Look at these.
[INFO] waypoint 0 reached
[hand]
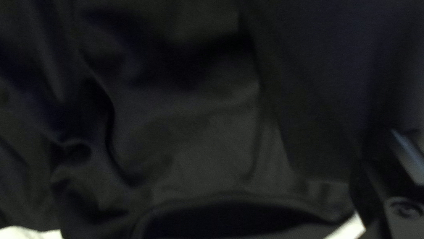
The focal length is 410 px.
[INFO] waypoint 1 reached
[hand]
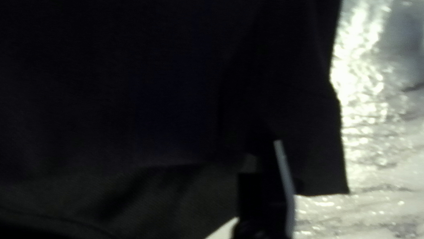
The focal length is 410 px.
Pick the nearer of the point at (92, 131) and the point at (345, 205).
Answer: point at (92, 131)
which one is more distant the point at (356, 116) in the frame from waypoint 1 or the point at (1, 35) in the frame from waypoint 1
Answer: point at (356, 116) in the frame from waypoint 1
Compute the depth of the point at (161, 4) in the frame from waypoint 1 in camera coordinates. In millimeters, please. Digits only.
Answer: 120
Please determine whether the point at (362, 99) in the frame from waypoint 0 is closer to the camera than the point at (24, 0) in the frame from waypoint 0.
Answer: Yes
